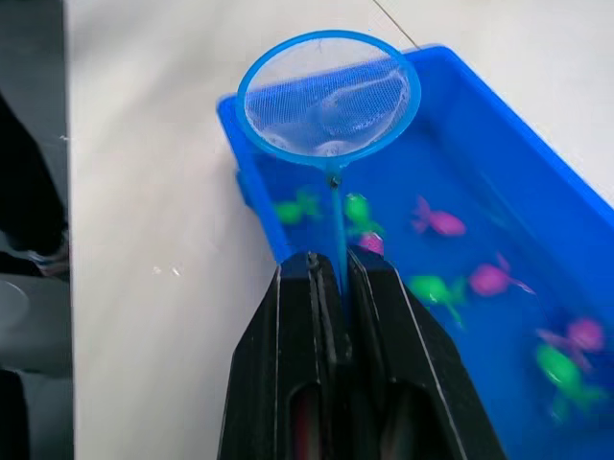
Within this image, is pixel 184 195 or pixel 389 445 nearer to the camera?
pixel 389 445

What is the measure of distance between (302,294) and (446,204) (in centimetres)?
23.7

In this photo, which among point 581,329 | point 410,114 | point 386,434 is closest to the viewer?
point 386,434

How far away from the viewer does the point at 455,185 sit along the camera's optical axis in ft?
0.950

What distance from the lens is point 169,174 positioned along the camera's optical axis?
32.3cm

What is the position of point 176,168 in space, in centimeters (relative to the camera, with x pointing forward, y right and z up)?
(32.6, -11.4, 5.1)

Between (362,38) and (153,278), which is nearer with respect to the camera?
(362,38)

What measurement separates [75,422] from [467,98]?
13.39 inches

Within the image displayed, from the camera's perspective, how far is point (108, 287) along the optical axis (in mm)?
271

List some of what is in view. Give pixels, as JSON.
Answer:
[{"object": "net", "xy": [329, 100]}]

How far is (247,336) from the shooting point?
66 mm

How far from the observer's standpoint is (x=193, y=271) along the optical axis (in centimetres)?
27.5

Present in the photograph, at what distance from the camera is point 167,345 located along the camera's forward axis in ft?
0.815

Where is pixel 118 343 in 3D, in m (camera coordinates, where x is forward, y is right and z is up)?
(0.250, -0.127, -0.078)

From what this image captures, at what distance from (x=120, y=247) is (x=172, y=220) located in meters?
0.043

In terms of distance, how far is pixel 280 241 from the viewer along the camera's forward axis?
0.202 m

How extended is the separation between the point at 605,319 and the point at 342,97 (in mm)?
214

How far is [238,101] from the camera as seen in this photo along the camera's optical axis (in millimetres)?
157
